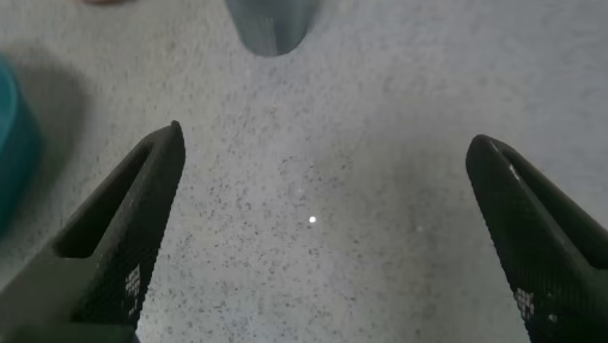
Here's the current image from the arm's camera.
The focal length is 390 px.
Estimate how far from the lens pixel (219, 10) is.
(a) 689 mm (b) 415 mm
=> (b) 415 mm
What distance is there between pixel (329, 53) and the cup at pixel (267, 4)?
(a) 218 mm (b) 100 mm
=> (b) 100 mm
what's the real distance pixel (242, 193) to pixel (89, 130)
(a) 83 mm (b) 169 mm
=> (b) 169 mm
